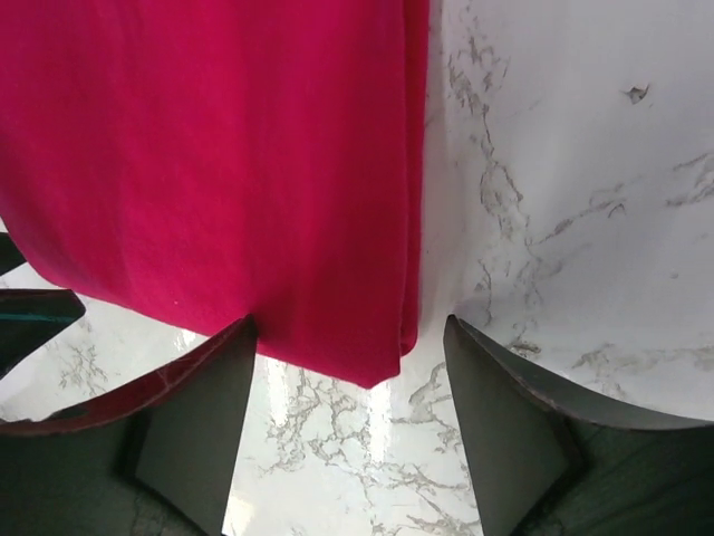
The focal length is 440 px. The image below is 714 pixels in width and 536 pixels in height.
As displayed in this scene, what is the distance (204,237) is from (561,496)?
129 mm

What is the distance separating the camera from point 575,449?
0.063m

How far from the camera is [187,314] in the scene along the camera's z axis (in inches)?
6.62

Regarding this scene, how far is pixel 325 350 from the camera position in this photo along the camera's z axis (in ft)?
0.473

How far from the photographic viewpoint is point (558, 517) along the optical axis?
70 millimetres

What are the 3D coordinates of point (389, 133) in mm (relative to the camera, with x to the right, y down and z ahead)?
(9, -36, 115)

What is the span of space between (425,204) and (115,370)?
23.3 cm

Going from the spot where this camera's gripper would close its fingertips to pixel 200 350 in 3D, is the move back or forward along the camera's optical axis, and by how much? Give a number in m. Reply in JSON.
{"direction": "back", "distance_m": 0.034}

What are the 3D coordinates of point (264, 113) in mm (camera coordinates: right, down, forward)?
(-26, -45, 127)

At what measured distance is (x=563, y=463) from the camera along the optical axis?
2.58 inches

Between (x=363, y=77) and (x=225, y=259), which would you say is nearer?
(x=363, y=77)

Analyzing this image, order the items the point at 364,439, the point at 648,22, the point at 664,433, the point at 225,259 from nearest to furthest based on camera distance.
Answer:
the point at 664,433 < the point at 648,22 < the point at 225,259 < the point at 364,439

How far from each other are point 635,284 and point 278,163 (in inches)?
4.24

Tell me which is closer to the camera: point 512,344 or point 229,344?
point 229,344

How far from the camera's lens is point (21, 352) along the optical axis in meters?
0.173

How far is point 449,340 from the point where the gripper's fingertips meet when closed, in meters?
0.034

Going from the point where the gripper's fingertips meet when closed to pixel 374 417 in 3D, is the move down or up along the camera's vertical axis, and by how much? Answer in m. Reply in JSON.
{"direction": "down", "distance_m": 0.044}

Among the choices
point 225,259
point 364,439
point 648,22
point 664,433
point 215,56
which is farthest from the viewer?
point 364,439

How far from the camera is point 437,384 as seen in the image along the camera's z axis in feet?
0.545

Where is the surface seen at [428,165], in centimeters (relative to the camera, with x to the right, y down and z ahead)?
(2.2, -3.1, 12.9)

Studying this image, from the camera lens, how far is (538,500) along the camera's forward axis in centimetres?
7.5

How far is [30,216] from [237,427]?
0.468 feet

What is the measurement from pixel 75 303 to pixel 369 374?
0.431ft

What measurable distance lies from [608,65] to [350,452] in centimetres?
18.3

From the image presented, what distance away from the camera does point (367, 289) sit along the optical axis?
5.20 inches

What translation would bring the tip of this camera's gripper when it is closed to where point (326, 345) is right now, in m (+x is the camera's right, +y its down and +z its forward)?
(-0.007, 0.004, -0.006)
